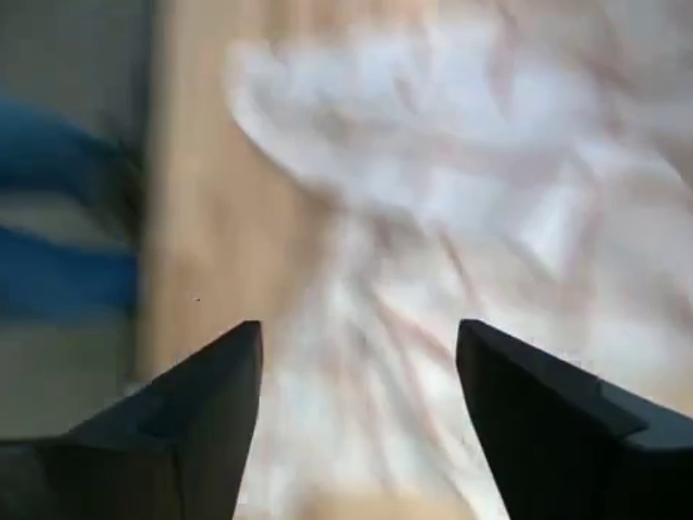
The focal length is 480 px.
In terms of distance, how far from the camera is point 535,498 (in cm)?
7.6

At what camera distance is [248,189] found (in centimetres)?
36.9

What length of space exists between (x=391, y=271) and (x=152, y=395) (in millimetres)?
272

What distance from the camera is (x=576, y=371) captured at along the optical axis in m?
0.078

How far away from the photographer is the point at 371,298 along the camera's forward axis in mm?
336

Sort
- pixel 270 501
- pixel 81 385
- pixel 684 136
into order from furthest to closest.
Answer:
pixel 81 385, pixel 270 501, pixel 684 136

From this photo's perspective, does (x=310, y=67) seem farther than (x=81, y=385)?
No

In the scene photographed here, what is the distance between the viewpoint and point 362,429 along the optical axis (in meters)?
0.335

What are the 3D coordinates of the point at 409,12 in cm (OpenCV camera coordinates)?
(4.3, -17.1, 33.3)

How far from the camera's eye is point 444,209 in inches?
12.67

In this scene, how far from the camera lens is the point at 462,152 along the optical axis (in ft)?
1.048

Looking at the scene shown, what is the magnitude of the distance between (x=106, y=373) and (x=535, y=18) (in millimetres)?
1392

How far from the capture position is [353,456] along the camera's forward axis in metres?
0.336

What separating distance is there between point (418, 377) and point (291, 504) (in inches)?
5.38

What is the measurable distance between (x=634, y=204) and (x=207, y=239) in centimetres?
29.3

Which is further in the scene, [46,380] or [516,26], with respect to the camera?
[46,380]

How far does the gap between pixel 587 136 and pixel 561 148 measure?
0.052 ft

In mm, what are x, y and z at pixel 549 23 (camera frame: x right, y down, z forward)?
(126, -148, 305)

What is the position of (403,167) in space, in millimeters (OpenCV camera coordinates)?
(38, -63, 332)

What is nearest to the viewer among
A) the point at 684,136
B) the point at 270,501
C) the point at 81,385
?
the point at 684,136

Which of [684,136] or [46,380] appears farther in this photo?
[46,380]

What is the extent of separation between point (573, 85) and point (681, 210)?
0.315ft

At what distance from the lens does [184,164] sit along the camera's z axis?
38.8 centimetres
